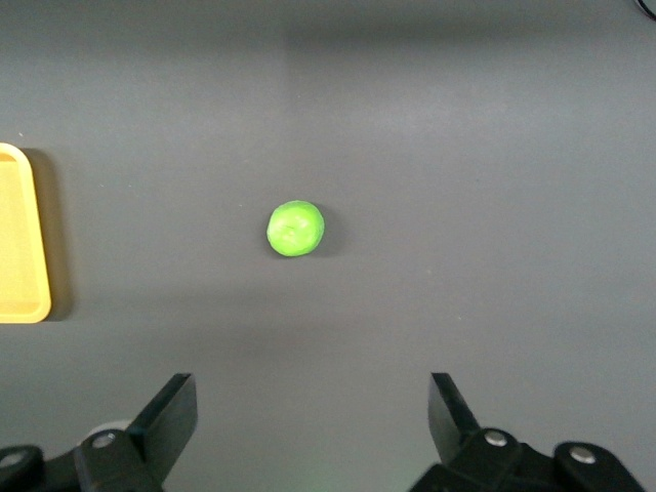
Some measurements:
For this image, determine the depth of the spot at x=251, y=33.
Somewhere near 0.526 m.
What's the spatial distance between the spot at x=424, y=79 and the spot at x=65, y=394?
They're about 0.734 m apart.
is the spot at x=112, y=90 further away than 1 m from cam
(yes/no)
no
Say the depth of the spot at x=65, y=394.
Roughly 0.640 m.
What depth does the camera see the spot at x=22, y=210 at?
It's about 0.582 m away.
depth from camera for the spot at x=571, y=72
It's roughly 0.517 m from the lens.
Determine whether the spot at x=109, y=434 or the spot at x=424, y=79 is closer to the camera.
The spot at x=109, y=434 is in front.
